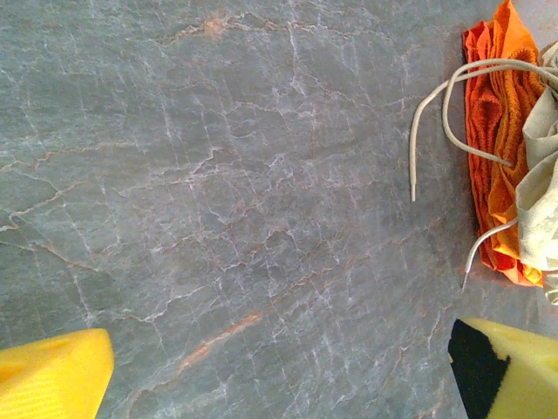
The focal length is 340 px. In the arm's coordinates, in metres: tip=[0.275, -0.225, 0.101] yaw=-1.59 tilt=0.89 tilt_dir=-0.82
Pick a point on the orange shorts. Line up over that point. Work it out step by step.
Orange shorts: pixel (497, 131)
Spot straight below the gripper: (154, 302)
Error right in the image ≈ 0.378 m
Error up in the image ≈ 0.156 m
Image right, in the arm's axes = (cos(yaw), sin(yaw)) = (cos(-1.59), sin(-1.59)) = (-0.019, -1.000)
Image up, in the arm's axes = (-sin(yaw), cos(yaw)) = (1.000, -0.019)
Move = error right × image right + error up × image up = 0.378 × (-0.019, -1.000) + 0.156 × (1.000, -0.019) = (0.149, -0.381) m
Target = tip + move = (0.275, -0.225) + (0.149, -0.381) = (0.424, -0.606) m
Distance to move = √(0.149² + (-0.381)²) = 0.409 m
Lined up already (within 0.02 m)? 0.409 ≥ 0.02, so no
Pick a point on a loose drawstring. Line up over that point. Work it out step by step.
Loose drawstring: pixel (415, 127)
Spot straight below the gripper: (154, 302)
Error right in the image ≈ 0.244 m
Error up in the image ≈ 0.139 m
Image right, in the arm's axes = (cos(yaw), sin(yaw)) = (cos(-1.59), sin(-1.59)) = (-0.019, -1.000)
Image up, in the arm's axes = (-sin(yaw), cos(yaw)) = (1.000, -0.019)
Move = error right × image right + error up × image up = 0.244 × (-0.019, -1.000) + 0.139 × (1.000, -0.019) = (0.134, -0.247) m
Target = tip + move = (0.275, -0.225) + (0.134, -0.247) = (0.409, -0.472) m
Distance to move = √(0.134² + (-0.247)²) = 0.281 m
Lined up already (within 0.02 m)? 0.281 ≥ 0.02, so no
